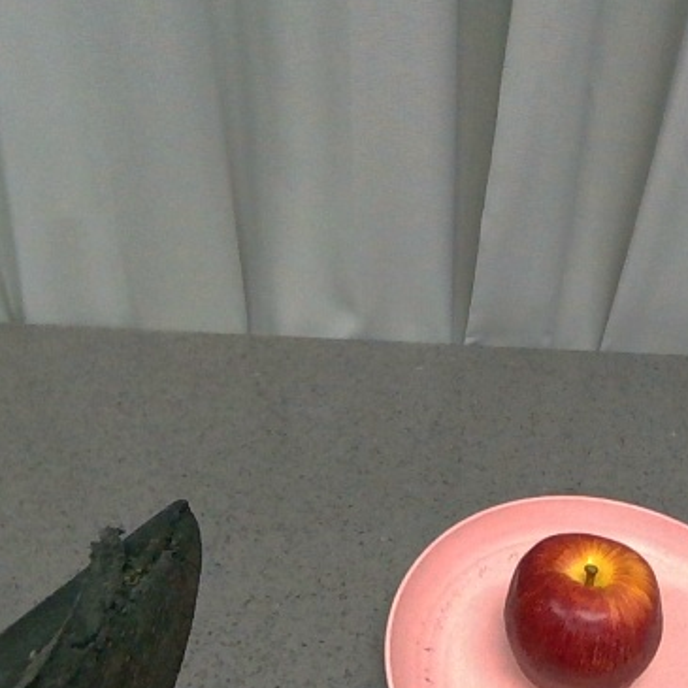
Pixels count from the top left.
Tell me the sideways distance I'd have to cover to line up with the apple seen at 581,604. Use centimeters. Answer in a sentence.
Centering the tool tip on the apple seen at 581,604 calls for a sideways translation of 5.8 centimeters to the right.
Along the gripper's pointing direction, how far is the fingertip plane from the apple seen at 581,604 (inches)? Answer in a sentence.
Ignoring sideways offset, the apple seen at 581,604 is ahead of the fingertips along the gripper's pointing direction by 6.9 inches.
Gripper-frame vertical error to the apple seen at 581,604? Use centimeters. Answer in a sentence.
In the gripper's frame, the vertical correction needed to align with the apple seen at 581,604 is 19.7 centimeters down.
